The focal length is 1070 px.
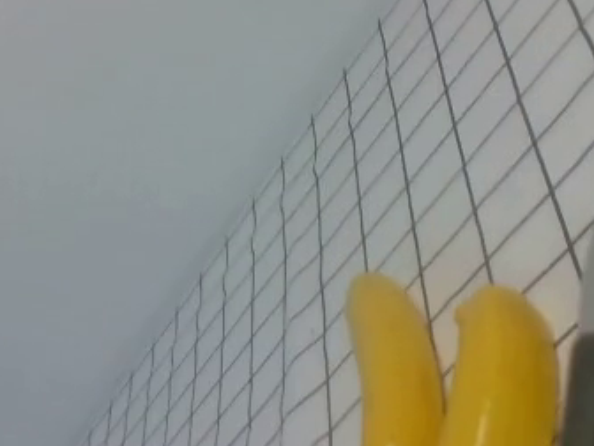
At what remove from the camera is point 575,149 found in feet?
1.651

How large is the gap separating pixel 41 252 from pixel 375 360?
474mm

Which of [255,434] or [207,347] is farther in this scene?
[207,347]

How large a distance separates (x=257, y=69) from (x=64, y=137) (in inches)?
6.47

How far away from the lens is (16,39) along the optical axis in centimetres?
79.0

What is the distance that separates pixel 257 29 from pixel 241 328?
0.744ft

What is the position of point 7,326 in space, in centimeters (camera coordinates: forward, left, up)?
(97.3, 26.5, -9.5)

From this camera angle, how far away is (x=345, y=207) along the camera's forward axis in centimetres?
72.7

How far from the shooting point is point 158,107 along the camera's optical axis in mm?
835

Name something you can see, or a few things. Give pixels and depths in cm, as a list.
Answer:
- bananas [391,423]: 48.7 cm

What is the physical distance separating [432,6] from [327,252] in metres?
0.180

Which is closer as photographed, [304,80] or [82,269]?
[304,80]

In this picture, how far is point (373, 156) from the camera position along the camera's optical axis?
28.28 inches

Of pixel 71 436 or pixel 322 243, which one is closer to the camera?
pixel 322 243

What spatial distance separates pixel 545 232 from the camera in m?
0.498

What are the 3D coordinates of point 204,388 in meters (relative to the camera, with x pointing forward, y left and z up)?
(0.839, 0.073, -0.130)

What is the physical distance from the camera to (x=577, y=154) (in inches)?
19.70

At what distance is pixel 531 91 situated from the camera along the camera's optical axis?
56.2cm
